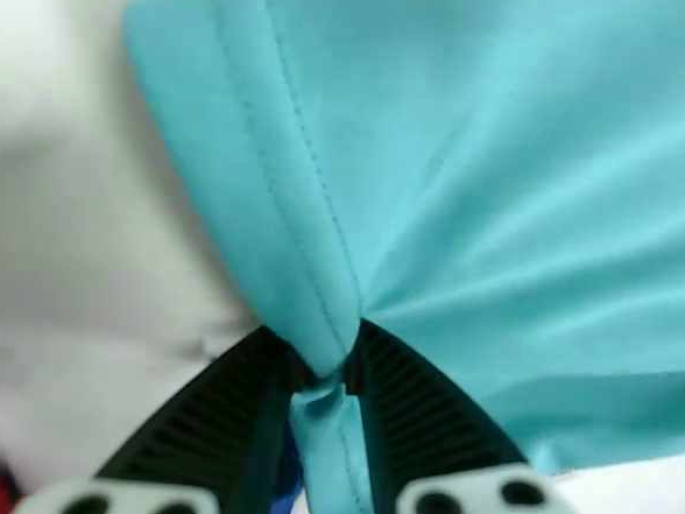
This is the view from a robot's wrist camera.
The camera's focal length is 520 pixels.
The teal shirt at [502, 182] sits 10.9 cm from the camera.
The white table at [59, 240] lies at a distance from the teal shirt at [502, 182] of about 8.6 cm.
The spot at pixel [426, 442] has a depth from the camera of 8.6 cm.
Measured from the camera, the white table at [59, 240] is 9.6 cm away.
